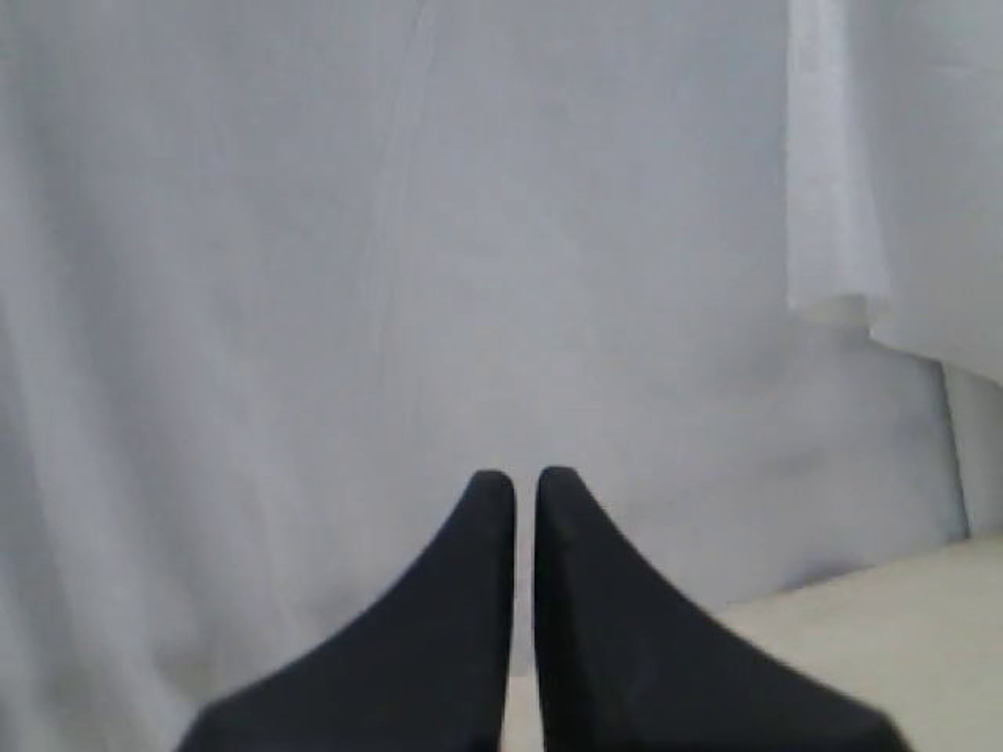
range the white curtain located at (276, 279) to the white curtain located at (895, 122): 544 millimeters
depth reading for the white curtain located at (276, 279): 722 millimeters
